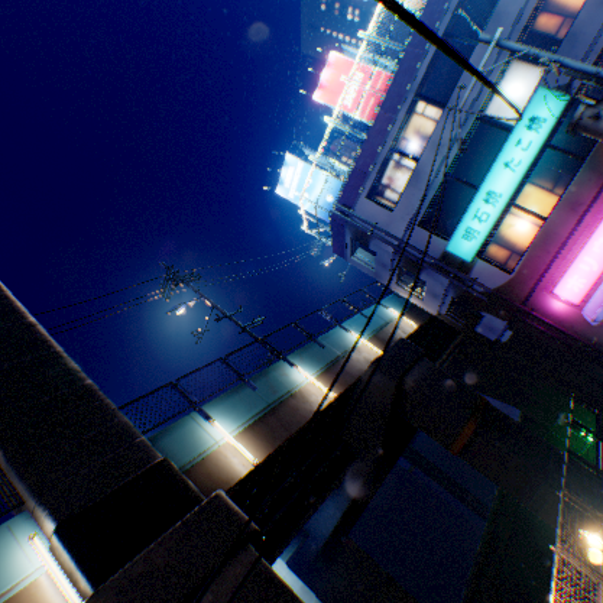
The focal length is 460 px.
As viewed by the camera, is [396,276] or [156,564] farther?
[396,276]

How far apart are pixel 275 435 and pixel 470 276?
1225 cm

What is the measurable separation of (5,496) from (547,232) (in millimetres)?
20893

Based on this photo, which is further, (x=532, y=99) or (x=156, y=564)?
(x=532, y=99)

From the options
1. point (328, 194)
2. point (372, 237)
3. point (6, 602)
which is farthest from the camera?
point (328, 194)

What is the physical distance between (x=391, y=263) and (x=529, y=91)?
32.5ft

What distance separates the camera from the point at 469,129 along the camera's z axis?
20.7 meters

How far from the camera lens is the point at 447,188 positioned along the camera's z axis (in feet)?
73.4

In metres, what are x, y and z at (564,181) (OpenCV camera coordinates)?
(10.93, -5.18, 19.98)

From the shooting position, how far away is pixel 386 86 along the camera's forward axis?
77.5 ft

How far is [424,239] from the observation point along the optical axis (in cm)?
2284

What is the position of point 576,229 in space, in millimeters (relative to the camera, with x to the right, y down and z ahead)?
(11075, -3105, 19681)

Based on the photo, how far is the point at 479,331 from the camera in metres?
24.5

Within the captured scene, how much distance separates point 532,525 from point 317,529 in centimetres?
1883

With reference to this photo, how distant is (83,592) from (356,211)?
19.5 metres

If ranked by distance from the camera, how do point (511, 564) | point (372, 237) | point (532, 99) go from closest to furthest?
point (532, 99), point (372, 237), point (511, 564)

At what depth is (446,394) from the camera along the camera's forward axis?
20.6m

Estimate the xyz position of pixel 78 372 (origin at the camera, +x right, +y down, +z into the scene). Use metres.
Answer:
(-6.54, 2.00, 13.31)

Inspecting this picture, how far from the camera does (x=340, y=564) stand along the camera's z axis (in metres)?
25.9

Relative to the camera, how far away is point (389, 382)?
65.4 feet

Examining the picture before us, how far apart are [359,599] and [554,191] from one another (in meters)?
21.3

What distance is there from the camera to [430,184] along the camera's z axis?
2205 cm

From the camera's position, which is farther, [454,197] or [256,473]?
[454,197]
